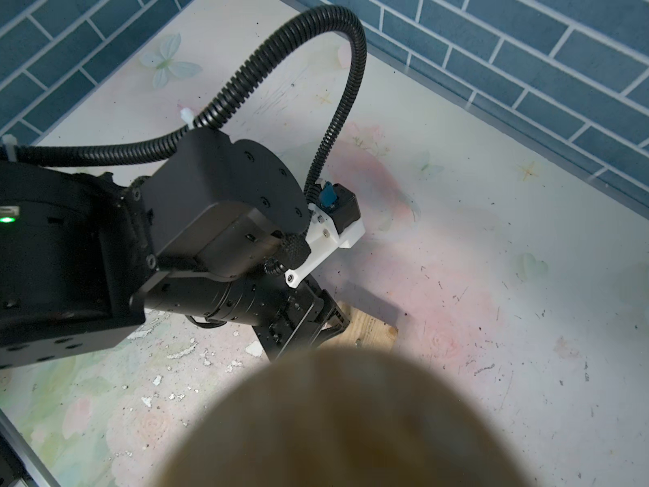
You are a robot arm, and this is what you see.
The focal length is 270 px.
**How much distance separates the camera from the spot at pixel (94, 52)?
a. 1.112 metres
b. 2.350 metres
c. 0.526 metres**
c

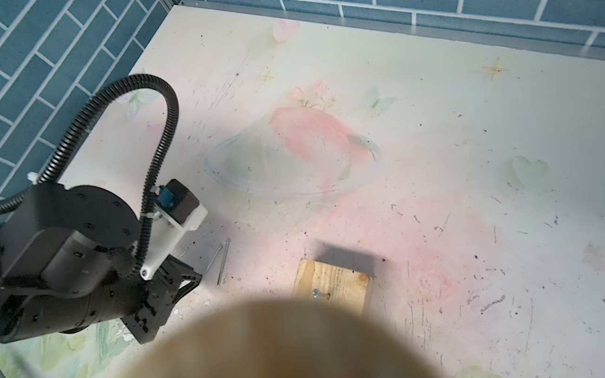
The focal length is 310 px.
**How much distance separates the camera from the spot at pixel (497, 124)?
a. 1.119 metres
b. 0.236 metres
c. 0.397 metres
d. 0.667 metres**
c

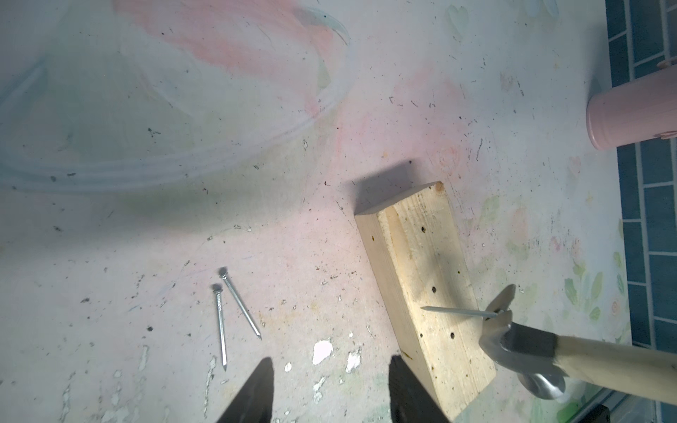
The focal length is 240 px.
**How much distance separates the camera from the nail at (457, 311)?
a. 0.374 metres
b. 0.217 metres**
b

